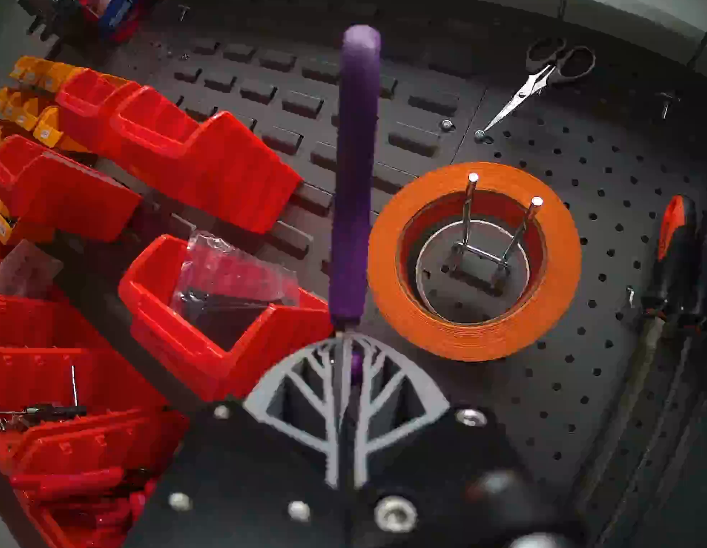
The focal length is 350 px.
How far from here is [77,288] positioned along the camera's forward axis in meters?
0.442

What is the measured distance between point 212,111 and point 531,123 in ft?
1.272

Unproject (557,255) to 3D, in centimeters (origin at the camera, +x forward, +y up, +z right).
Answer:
(18.0, 0.9, 10.9)

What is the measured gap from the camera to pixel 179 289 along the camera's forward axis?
232mm

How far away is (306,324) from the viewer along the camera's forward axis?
25.6cm

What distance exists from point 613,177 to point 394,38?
287mm

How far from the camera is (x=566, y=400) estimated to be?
27.7 cm

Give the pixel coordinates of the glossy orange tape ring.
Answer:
(472, 263)

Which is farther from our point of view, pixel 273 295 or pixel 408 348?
pixel 408 348

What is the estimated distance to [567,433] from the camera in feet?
0.893

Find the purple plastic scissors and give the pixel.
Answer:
(356, 173)

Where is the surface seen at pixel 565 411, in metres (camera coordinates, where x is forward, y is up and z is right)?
(0.276, -0.115, 0.176)

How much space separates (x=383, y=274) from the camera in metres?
0.205

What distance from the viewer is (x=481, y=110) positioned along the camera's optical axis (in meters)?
0.342

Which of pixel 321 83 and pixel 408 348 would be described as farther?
pixel 321 83

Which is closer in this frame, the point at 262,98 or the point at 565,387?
the point at 565,387

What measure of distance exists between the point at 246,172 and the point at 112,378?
0.265 m

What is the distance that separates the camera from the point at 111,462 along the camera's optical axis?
0.250 meters

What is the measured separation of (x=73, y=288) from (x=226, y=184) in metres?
0.344
